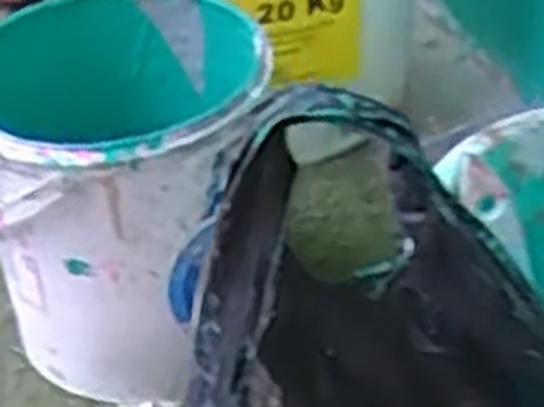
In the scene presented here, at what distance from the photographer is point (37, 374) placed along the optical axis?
785 millimetres

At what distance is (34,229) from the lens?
2.239ft

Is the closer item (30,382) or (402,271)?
(402,271)

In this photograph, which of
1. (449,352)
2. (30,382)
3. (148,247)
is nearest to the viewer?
(449,352)

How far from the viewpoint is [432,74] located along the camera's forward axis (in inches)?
42.20

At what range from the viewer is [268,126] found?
42.0cm

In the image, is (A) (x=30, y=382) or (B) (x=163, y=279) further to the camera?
(A) (x=30, y=382)

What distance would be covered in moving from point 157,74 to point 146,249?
6.56 inches

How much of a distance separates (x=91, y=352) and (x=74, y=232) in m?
0.098

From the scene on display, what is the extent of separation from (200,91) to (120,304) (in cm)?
16.8

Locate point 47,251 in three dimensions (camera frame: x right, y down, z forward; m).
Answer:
(-0.125, 0.027, 0.692)

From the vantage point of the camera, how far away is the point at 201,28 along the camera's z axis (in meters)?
0.776

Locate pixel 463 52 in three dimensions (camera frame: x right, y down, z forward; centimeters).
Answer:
(16.0, -12.6, 105.0)

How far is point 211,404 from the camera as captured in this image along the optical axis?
1.499 feet

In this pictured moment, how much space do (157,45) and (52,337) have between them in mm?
199

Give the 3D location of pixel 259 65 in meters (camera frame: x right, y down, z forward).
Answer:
(-0.008, -0.080, 0.722)

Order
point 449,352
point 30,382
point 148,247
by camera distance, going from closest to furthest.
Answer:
1. point 449,352
2. point 148,247
3. point 30,382

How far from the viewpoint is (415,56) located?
42.49 inches

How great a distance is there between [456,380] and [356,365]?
4.6 cm

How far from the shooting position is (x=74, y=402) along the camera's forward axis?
30.39 inches

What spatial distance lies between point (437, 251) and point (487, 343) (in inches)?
1.94

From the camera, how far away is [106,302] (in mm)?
705
